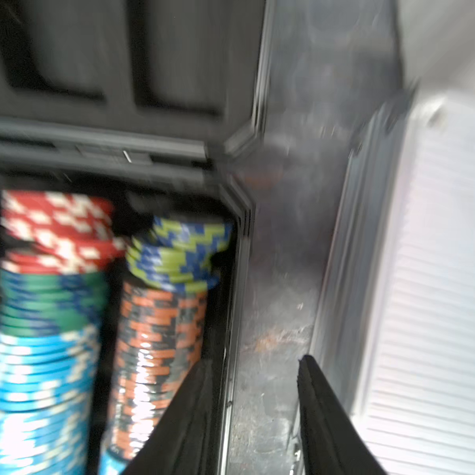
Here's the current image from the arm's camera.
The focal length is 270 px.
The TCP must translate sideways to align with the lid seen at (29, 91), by 104 mm left.
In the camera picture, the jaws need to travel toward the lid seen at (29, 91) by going up.
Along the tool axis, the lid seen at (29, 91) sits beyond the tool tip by 74 mm.
